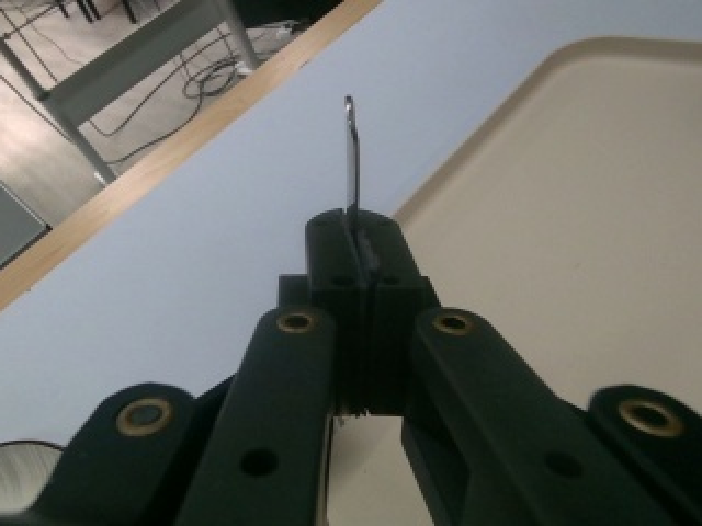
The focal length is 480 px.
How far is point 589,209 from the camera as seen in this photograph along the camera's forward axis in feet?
0.84

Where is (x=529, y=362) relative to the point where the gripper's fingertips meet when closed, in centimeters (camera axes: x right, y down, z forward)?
(7.5, 4.1, 10.0)

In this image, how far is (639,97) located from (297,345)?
311mm

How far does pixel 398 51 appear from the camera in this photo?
42.6 cm

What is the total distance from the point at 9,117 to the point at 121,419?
3502 mm

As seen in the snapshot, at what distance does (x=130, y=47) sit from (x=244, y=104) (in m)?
1.47

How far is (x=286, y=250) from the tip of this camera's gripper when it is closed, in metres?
0.19

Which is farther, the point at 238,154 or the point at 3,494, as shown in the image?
the point at 238,154

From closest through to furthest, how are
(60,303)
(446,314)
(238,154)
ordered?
(446,314), (60,303), (238,154)

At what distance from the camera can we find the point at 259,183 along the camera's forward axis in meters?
0.36

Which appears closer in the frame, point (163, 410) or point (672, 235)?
point (163, 410)

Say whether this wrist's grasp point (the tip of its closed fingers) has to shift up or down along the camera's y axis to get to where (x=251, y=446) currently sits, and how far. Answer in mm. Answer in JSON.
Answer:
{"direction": "down", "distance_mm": 19}

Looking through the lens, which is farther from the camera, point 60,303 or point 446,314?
point 60,303

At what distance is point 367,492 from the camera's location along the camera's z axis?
7.66 inches

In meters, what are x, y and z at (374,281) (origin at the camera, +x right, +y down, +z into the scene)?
(0.004, 0.004, 0.092)

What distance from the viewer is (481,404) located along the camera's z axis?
62mm

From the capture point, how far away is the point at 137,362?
27.5cm

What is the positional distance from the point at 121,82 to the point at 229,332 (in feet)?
5.67

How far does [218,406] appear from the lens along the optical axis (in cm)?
6.9

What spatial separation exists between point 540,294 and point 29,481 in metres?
0.26

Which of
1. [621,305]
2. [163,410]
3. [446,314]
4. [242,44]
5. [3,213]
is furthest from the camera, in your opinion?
[242,44]

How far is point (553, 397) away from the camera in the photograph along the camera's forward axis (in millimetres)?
63

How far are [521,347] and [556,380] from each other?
20 mm

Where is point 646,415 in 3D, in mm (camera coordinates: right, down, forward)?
(38, 20, 64)

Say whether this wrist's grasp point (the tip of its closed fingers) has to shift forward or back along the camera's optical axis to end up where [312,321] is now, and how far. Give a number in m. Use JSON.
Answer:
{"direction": "back", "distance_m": 0.033}

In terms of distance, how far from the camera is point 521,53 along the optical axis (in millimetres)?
368

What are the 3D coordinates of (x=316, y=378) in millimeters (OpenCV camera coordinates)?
(-5, 16, 66)
